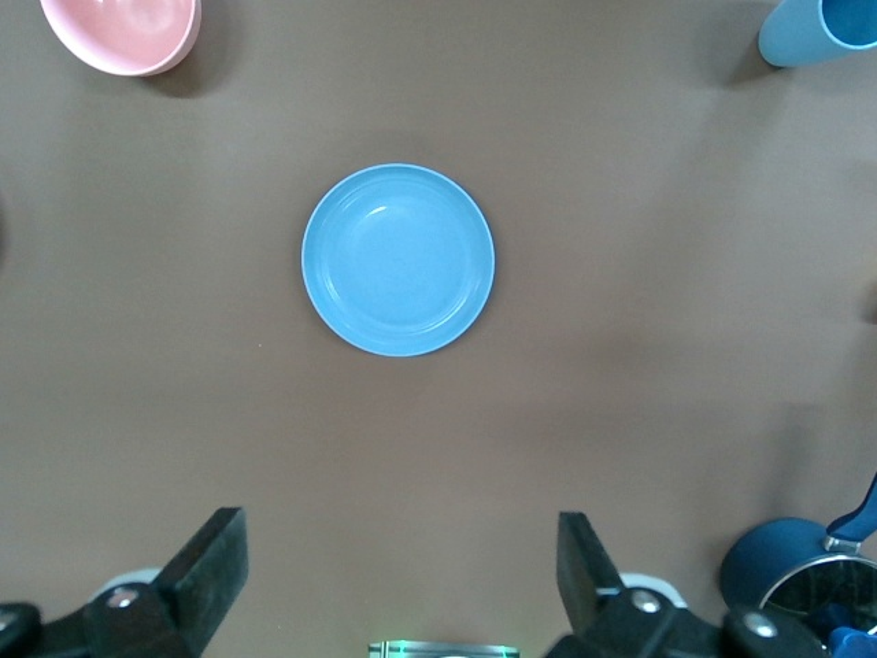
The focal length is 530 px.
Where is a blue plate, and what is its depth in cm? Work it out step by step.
Pixel: (398, 250)
Opposite edges: (398, 163), (398, 355)
Apparent size = 355 - 163 = 192 px
Actual size ≈ 19.9 cm
Depth = focal length * actual size / apparent size = 530 * 19.9 / 192 = 54.9 cm
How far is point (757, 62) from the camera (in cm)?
52.5
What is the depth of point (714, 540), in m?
0.647
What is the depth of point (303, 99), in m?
0.531
